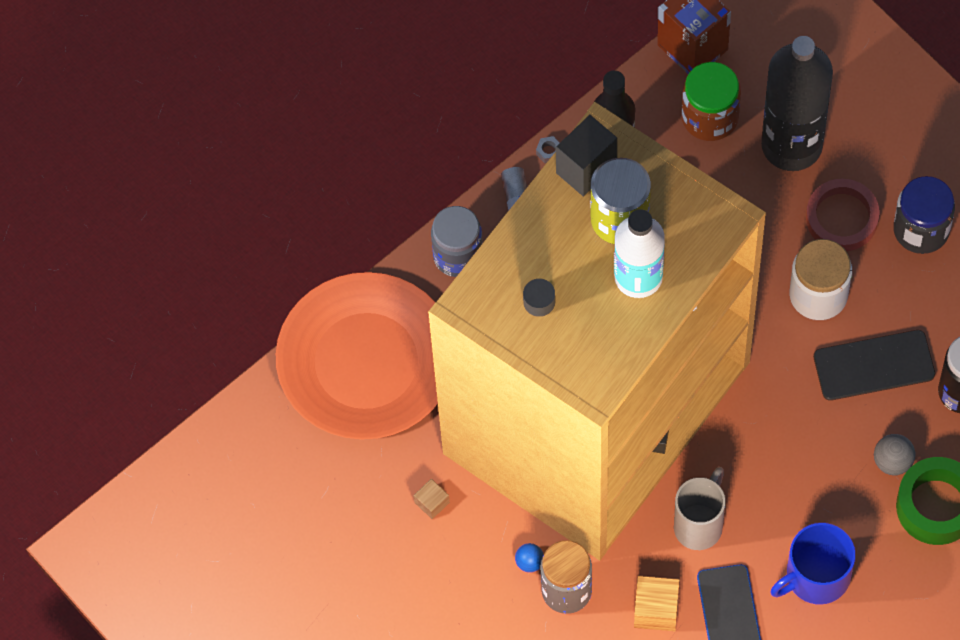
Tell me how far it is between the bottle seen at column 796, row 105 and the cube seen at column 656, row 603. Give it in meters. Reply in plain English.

Somewhere around 0.71m.

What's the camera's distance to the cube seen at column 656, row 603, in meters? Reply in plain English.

Roughly 5.13m from the viewpoint.

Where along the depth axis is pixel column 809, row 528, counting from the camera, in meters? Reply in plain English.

Around 5.14m.

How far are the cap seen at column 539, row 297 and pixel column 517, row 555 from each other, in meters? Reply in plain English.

About 0.54m, straight-line.

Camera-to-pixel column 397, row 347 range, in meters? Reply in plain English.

Roughly 5.33m from the viewpoint.

